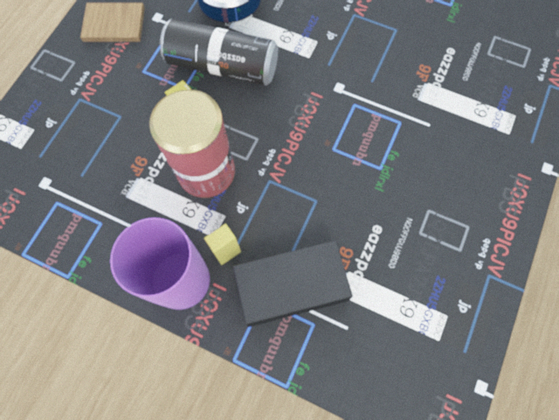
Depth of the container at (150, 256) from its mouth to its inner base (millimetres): 114
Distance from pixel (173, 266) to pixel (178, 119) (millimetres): 165
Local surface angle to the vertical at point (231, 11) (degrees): 0
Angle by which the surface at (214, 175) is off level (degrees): 90
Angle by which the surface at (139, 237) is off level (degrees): 89
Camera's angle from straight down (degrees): 19
